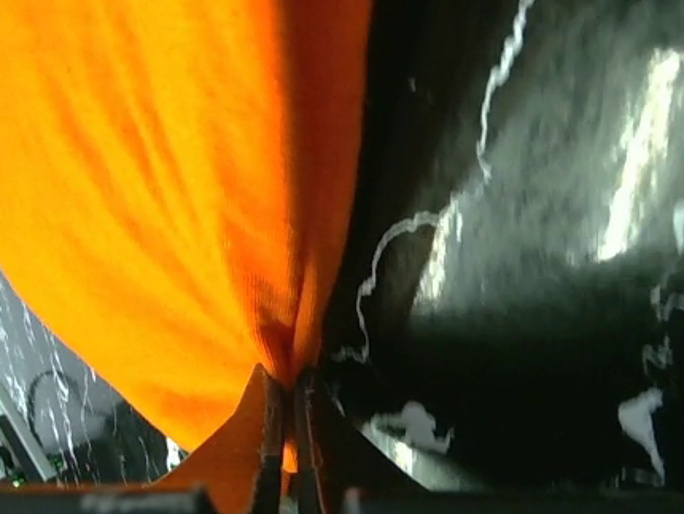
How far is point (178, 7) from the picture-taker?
0.397 ft

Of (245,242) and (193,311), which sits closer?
(245,242)

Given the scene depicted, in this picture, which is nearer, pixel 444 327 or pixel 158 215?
pixel 444 327

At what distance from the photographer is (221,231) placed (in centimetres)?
12.9

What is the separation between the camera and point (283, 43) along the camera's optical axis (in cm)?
10.4

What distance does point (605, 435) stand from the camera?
0.095 m

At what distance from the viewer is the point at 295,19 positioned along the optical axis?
0.336 ft

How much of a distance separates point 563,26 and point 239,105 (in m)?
0.057

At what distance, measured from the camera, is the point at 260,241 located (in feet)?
0.405

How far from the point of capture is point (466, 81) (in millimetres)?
99

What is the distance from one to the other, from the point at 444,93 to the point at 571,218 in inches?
1.13

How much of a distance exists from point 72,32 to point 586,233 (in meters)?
0.137

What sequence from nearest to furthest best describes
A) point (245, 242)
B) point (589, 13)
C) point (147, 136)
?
point (589, 13)
point (245, 242)
point (147, 136)

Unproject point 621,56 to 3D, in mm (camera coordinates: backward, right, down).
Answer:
(-81, 35, -25)

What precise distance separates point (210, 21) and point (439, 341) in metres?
0.072

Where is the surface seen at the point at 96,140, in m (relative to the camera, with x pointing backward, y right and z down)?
(-0.166, -0.067, -0.031)

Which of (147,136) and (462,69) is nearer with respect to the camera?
(462,69)

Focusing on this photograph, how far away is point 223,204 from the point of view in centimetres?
12.7

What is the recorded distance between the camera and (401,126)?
0.363 feet

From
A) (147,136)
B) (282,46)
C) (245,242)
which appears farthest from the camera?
(147,136)

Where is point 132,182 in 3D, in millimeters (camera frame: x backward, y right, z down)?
(-158, -54, -19)

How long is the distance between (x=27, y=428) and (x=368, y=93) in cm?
51.0
